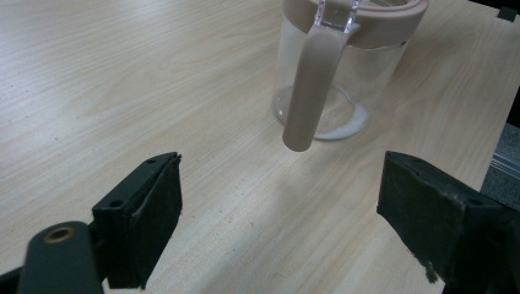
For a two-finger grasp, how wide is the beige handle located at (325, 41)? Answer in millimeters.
16

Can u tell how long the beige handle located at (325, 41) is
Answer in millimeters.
67

